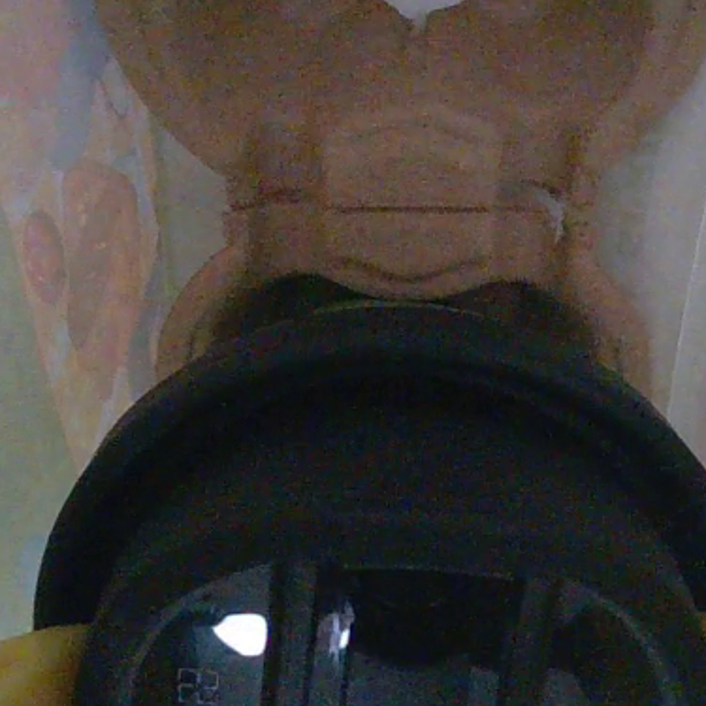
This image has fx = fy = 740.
### Is the takeout coffee at (394, 543) less than 10 millimetres from the gripper's fingertips?
1: Yes
2: No
2

